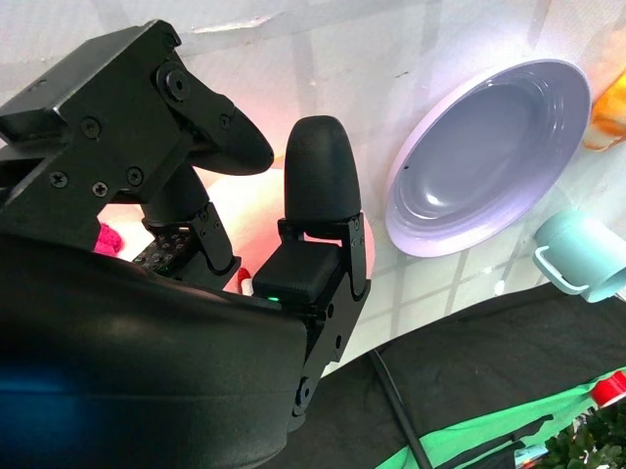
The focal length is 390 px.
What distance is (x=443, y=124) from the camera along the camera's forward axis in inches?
11.65

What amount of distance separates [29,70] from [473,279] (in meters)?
0.504

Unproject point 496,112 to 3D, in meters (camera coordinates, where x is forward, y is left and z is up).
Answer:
(0.310, -0.146, 0.101)

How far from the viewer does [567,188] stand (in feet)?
1.442

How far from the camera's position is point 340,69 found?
0.787 feet

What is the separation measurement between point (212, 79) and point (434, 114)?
154 mm

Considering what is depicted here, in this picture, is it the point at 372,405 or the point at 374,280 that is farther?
the point at 372,405

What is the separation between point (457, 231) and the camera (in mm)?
390

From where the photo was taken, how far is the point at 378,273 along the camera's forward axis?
0.415m

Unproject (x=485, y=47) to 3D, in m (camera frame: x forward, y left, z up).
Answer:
(0.270, -0.120, 0.135)

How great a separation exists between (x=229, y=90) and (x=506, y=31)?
0.199 metres

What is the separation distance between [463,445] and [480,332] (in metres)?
0.261

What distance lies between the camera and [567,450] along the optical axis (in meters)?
3.410

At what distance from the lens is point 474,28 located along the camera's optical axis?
0.257 m

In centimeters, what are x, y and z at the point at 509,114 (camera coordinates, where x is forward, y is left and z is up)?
(31.7, -16.0, 10.2)

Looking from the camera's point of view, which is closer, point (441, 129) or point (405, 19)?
point (405, 19)

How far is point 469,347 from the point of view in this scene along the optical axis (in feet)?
2.824

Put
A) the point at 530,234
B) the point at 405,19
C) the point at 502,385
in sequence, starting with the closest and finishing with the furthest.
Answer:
the point at 405,19 < the point at 530,234 < the point at 502,385

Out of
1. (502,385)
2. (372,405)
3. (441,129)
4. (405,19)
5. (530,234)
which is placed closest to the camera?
(405,19)

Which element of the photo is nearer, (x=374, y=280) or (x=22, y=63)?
(x=22, y=63)

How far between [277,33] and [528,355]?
0.913 meters

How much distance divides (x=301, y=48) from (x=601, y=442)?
14.861 feet

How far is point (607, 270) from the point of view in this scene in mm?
403
